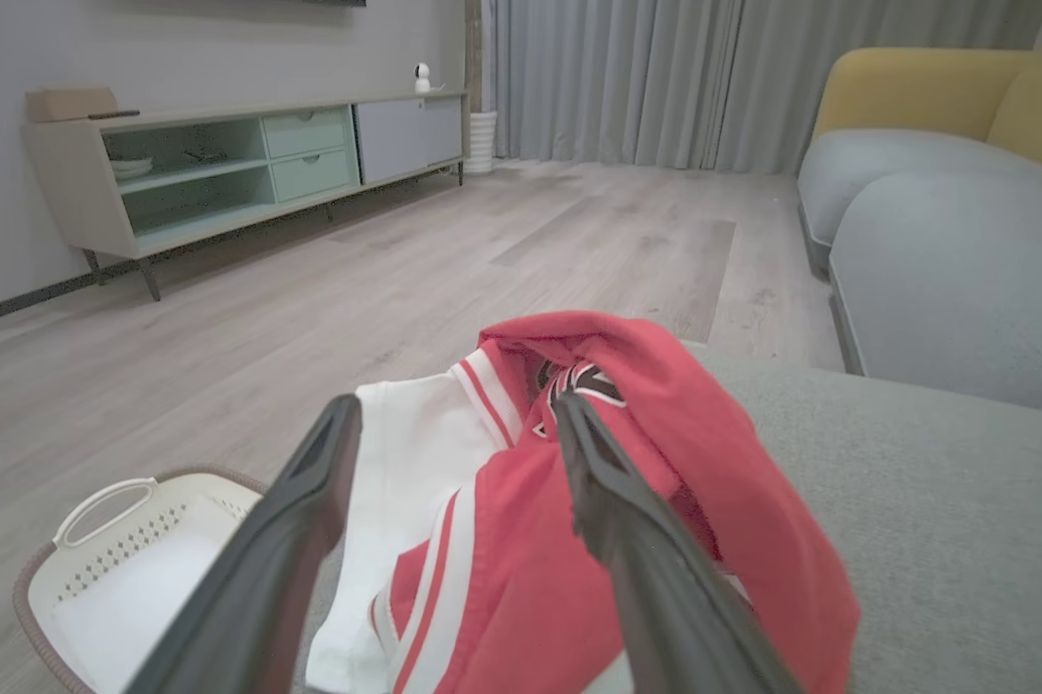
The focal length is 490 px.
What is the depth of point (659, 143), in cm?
326.6
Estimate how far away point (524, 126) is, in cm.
363.7
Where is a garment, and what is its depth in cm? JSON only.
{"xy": [537, 550], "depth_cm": 14.2}
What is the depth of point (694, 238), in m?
1.891
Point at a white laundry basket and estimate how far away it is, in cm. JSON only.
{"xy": [114, 570], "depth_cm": 55.3}
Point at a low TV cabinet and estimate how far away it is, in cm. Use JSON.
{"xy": [243, 167], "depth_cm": 166.0}
